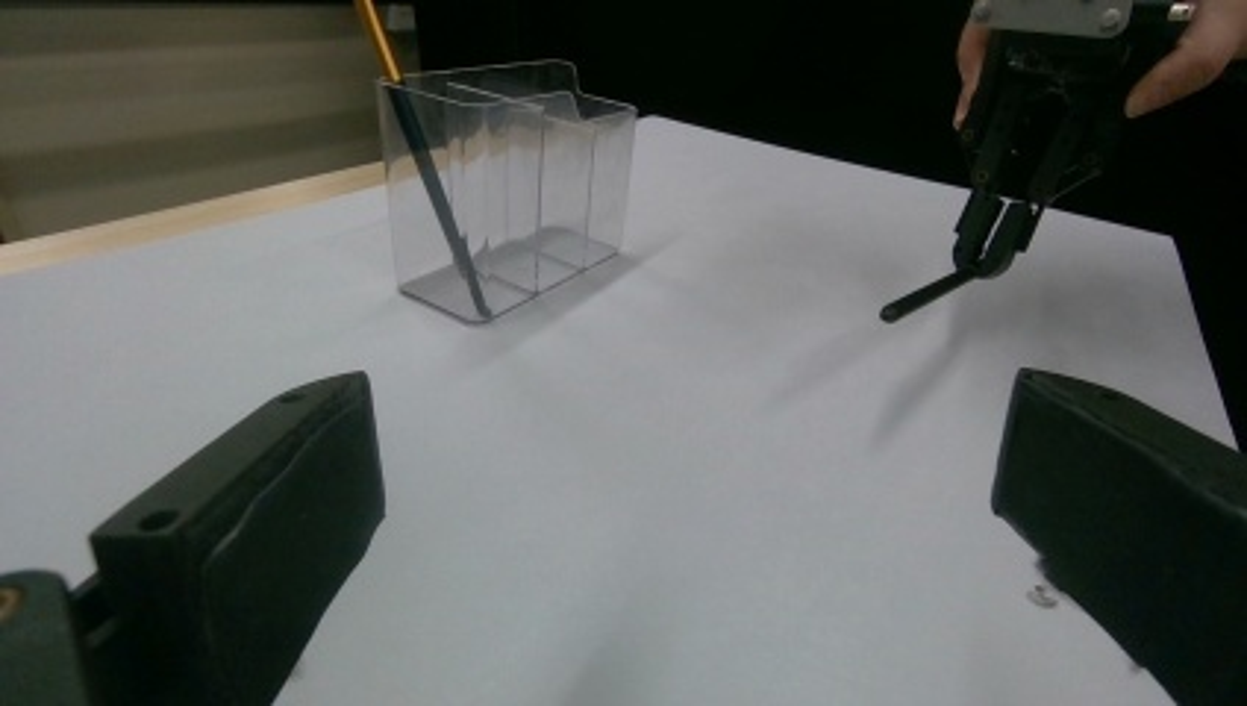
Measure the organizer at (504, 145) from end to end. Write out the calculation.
Actual size ≈ 12.7 cm
Endpoints: (501, 64), (525, 302)
Size in pixels = √((525 − 501)² + (302 − 64)²) = 239 px
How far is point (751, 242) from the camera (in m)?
0.428
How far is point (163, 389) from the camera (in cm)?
23.9
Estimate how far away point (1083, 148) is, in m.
0.289
